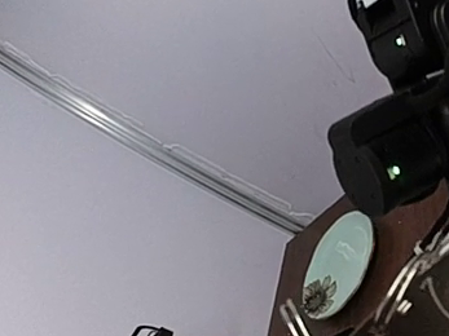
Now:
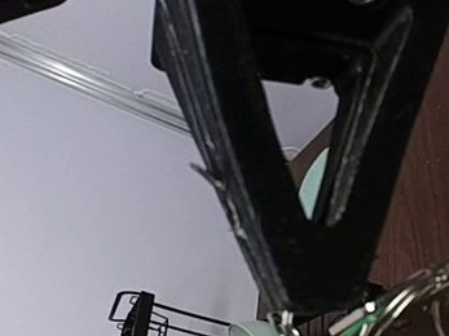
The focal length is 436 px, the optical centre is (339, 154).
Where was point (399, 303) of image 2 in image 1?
moved
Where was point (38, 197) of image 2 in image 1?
[63, 230]
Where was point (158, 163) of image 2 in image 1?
[180, 215]
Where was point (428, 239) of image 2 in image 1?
hidden
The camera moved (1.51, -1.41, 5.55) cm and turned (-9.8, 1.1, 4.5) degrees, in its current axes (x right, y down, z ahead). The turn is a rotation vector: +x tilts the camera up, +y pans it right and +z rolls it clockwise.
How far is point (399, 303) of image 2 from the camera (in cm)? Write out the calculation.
In image 1: it moved, so can't triangulate
Estimated depth: about 9.0 cm
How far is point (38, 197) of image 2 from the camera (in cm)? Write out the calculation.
In image 1: (63, 230)
Lens distortion: too large to triangulate
Estimated depth: about 65.9 cm
